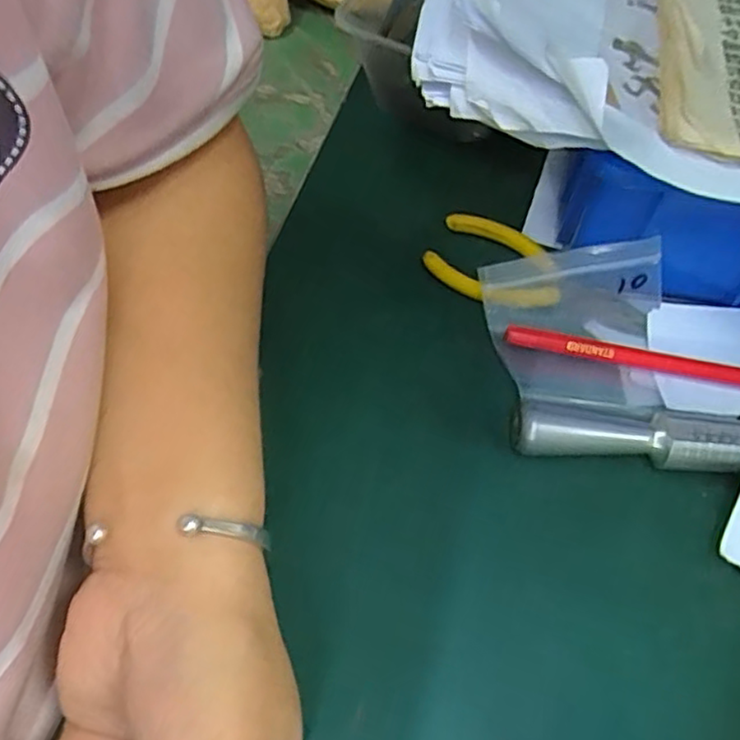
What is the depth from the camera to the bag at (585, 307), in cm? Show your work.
Opposite edges: (483, 304), (660, 304)
True size across the view: about 8.0 cm
Size in the image = 660 - 483 = 177 px
Focal length: about 660 px
Distance = focal length * true size / size in the image = 660 * 8.0 / 177 = 29.8 cm
